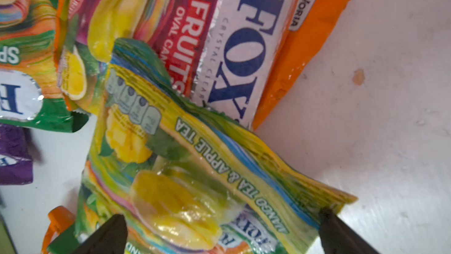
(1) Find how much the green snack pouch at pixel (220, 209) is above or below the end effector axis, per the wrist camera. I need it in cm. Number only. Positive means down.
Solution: -0.7
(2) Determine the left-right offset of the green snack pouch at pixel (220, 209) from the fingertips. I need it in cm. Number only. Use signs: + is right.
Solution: -0.1
